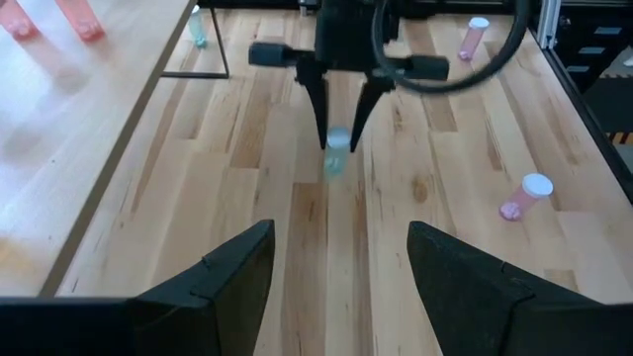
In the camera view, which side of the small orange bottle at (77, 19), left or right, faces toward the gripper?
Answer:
right
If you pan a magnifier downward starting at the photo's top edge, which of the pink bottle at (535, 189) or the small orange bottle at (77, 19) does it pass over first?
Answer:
the small orange bottle
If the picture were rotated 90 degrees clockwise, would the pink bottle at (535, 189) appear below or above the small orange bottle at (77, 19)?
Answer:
below
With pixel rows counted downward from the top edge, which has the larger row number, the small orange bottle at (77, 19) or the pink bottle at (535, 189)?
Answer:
the pink bottle
